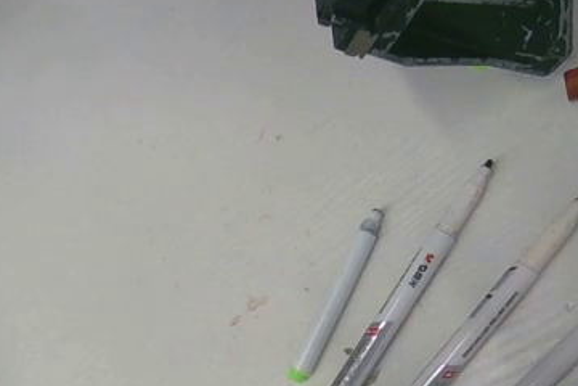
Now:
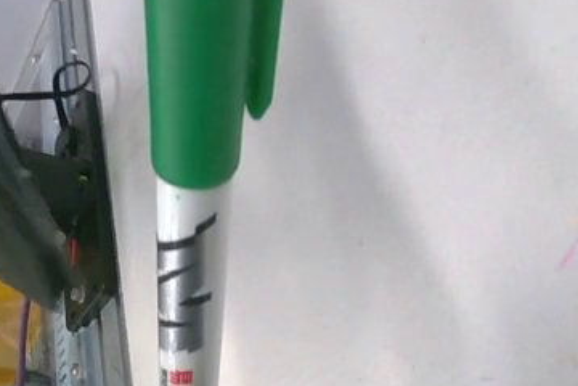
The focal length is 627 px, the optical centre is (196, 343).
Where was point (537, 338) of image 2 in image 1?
[249, 182]
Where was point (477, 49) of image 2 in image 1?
[204, 17]
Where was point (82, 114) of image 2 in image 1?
out of view
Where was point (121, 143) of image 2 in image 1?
out of view
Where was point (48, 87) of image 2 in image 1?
out of view
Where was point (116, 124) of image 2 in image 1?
out of view
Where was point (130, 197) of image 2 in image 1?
out of view
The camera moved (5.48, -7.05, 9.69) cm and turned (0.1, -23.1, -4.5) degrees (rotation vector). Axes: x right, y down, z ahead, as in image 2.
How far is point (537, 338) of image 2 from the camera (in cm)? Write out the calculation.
Same point in image 1: (249, 182)
Lens distortion: small
Corrected for the turn = (249, 182) rotated by (-0.1, 23.1, 4.5) degrees = (543, 178)
Parallax in y = 178 − 338 = -160 px
Pixels from centre = 178 − 343 = -165 px
Depth = (focal length × move down − pixels from centre × move ahead) / parallax = (627 × (-7.05) − (-165) × 9.69) / (-160) = (-4420.35 − (-1598.85)) / (-160) = -2821.5 / (-160) = 17.6 cm
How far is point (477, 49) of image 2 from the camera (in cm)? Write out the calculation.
Same point in image 1: (204, 17)
Lens distortion: small
Corrected for the turn = (204, 17) rotated by (-0.1, 23.1, 4.5) degrees = (502, -2)
Parallax in y = -2 − 49 = -51 px
Pixels from centre = -2 − 343 = -345 px
Depth = (focal length × move down − pixels from centre × move ahead) / parallax = (627 × (-7.05) − (-345) × 9.69) / (-51) = (-4420.35 − (-3343.05)) / (-51) = -1077.3 / (-51) = 21.1 cm
